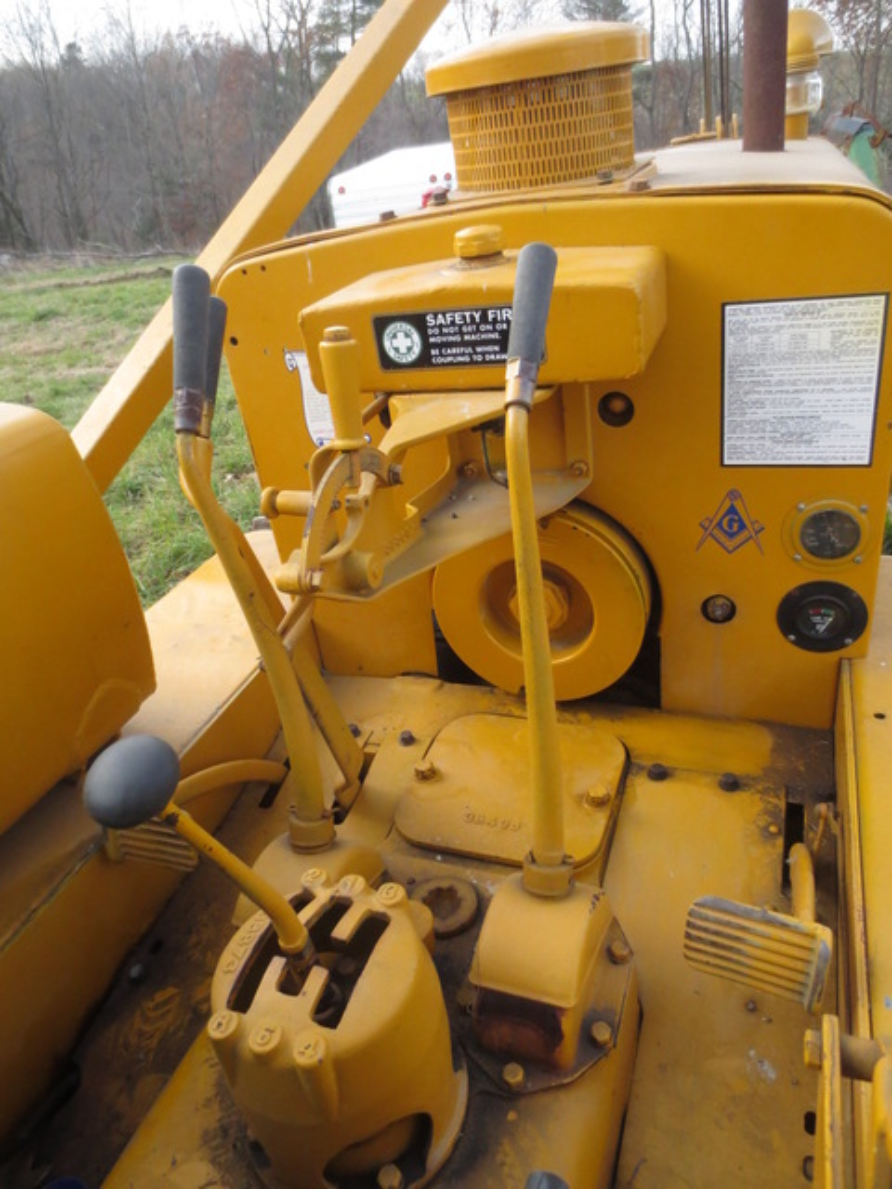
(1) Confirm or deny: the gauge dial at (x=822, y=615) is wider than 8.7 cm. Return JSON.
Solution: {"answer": false}
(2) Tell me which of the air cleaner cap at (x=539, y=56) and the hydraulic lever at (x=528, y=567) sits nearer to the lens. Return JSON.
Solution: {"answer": "hydraulic lever"}
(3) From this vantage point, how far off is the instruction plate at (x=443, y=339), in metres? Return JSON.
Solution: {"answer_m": 0.986}
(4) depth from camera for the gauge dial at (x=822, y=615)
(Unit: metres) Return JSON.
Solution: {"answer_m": 1.118}
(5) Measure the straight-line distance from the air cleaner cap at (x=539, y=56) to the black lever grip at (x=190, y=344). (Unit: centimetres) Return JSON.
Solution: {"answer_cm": 40.3}
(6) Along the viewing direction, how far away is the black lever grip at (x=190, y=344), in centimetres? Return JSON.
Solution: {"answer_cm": 88.6}
